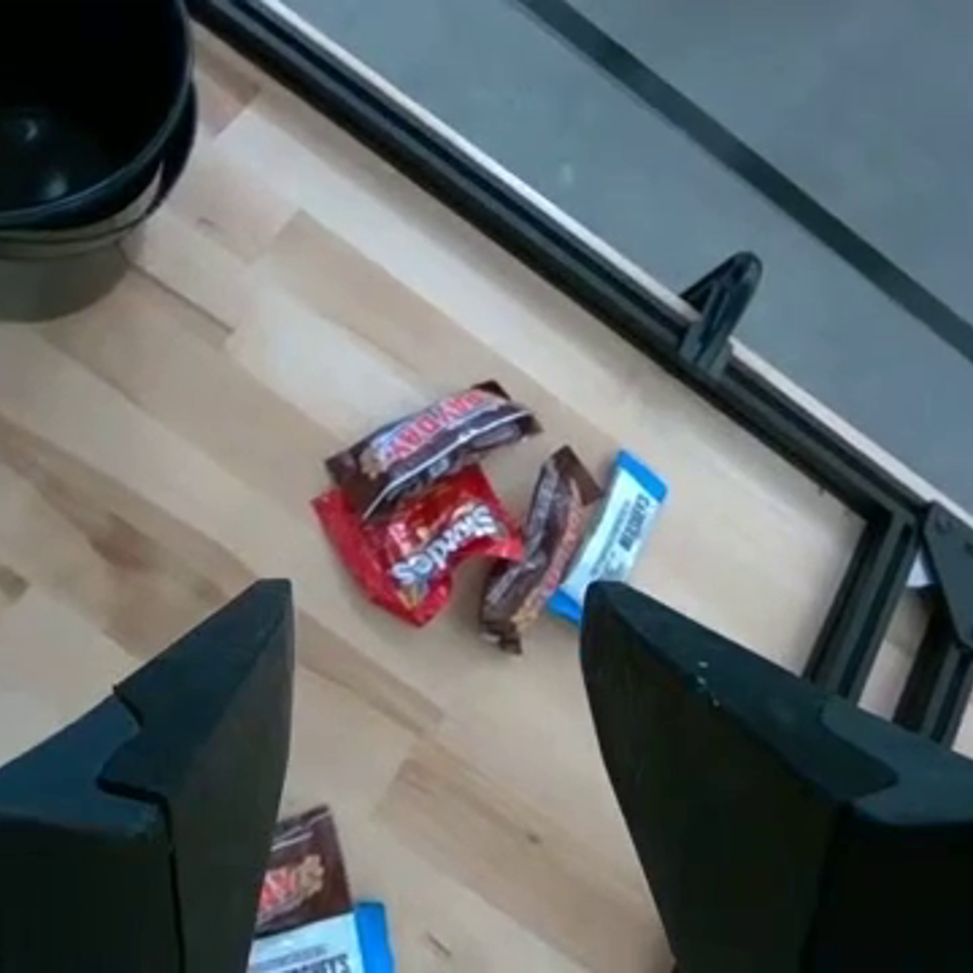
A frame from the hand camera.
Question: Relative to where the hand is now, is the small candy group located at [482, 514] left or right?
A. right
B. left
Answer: A

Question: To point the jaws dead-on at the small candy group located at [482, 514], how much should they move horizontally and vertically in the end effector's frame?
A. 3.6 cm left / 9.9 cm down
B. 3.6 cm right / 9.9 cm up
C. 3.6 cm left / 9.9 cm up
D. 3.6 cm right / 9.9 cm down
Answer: D

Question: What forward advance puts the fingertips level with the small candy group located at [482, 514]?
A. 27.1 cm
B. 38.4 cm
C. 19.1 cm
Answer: A

